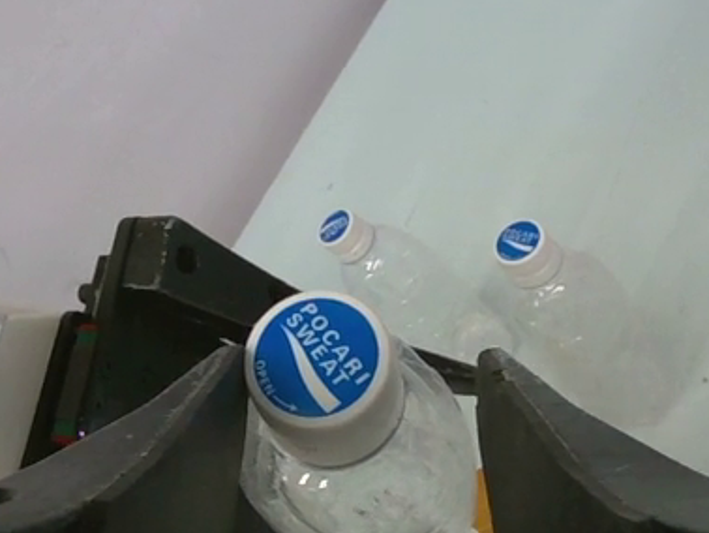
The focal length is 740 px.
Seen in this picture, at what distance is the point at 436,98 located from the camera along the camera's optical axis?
816 millimetres

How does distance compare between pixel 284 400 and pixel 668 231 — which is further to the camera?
pixel 668 231

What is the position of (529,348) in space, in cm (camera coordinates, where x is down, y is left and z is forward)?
(6.6, -14.2, 58.9)

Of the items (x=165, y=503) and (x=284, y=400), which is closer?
(x=165, y=503)

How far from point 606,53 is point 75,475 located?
0.71m

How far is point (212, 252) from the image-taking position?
20.3cm

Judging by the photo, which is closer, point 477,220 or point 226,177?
point 477,220

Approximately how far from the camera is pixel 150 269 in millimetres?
188

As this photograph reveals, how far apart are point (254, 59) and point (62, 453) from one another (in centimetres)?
89.5

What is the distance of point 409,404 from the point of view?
17.6 centimetres

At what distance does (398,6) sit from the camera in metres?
0.95

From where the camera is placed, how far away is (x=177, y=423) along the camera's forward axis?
101 mm

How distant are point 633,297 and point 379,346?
465mm

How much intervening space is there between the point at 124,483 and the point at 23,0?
0.79m

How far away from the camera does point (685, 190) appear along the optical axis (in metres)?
0.58

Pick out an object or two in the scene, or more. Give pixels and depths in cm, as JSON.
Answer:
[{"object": "cap", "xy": [325, 351], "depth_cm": 14.2}]

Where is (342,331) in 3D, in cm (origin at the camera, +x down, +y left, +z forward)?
(1.3, 0.2, 14.4)

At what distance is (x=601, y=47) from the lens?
705mm
